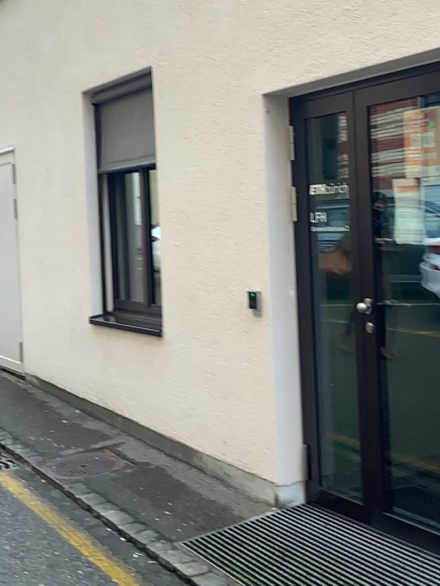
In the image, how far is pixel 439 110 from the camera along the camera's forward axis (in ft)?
12.4

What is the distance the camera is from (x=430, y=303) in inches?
155

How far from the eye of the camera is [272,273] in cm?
470

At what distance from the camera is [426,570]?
3818 millimetres

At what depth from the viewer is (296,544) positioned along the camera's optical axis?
13.8 feet

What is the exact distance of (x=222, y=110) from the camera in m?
4.83

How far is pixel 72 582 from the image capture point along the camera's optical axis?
394 centimetres

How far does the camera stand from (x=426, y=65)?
3738 mm

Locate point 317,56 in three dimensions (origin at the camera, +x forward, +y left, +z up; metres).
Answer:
(4.09, -0.46, 1.10)

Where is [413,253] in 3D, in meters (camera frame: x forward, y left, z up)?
(3.99, -0.87, 0.18)

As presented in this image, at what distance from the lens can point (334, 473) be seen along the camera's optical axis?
460cm
